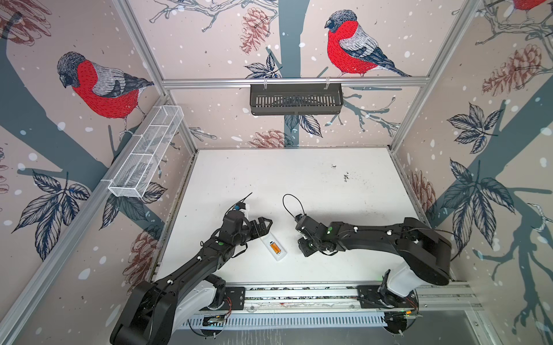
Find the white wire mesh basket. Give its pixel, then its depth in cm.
(132, 177), 72.4 cm
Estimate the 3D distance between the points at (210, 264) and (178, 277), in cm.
9.8
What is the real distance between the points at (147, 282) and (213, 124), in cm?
87.4
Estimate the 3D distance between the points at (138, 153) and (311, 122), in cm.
83.0
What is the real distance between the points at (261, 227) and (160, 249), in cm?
50.3
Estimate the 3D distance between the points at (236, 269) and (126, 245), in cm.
42.1
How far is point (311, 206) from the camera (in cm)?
99.7
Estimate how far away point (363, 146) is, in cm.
129.3
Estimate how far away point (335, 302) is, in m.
0.738
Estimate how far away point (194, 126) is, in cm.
119.2
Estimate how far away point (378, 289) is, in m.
0.751
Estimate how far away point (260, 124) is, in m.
1.180
